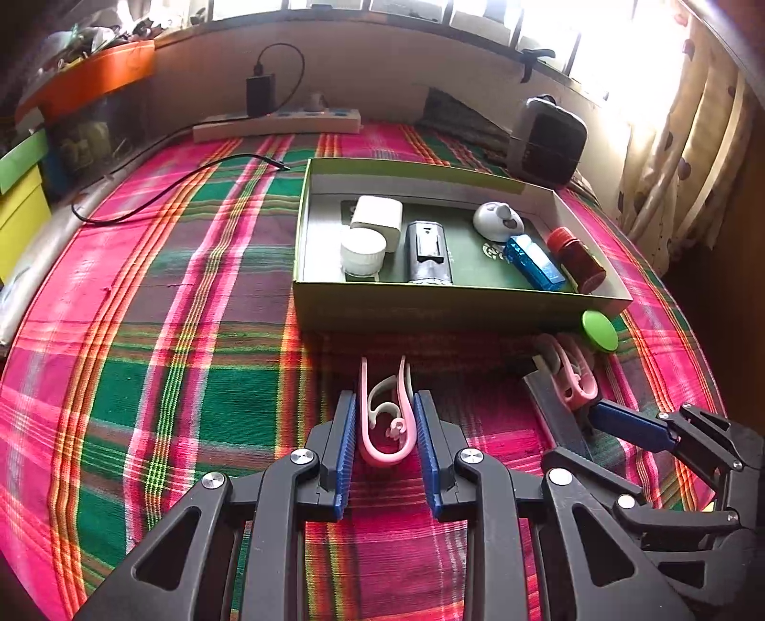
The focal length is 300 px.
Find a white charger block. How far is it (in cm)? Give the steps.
Position in the image: (381, 214)
Opposite edges: (352, 217), (401, 228)
Apparent size = sqrt((401 - 352)**2 + (228 - 217)**2) = 50 px
Actual size ~ 3.2 cm
Depth = focal length * actual size / apparent size = 300 * 3.2 / 50 = 19.2 cm
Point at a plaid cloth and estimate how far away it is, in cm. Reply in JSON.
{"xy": [160, 363], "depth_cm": 12.1}
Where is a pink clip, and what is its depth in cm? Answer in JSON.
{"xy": [402, 430], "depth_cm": 11.3}
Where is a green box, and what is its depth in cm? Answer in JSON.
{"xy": [490, 296], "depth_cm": 14.1}
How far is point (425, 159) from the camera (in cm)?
31.1
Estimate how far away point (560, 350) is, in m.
0.146
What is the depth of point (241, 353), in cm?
13.4
